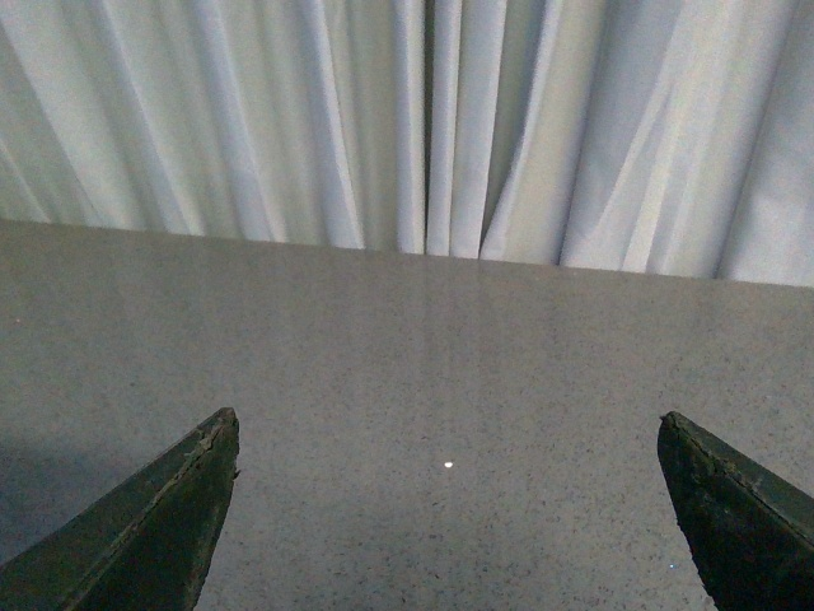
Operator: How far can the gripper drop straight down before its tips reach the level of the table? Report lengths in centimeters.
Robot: 22.9
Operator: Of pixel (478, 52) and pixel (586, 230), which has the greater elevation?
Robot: pixel (478, 52)
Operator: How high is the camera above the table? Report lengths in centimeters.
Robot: 30.1
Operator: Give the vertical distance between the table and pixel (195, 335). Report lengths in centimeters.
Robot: 0.0
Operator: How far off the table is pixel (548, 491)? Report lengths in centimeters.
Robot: 0.0
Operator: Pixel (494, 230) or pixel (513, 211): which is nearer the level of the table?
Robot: pixel (494, 230)
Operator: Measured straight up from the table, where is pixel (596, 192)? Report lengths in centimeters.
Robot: 11.0
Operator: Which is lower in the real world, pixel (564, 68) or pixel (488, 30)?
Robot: pixel (564, 68)
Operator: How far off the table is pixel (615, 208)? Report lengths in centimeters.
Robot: 9.3
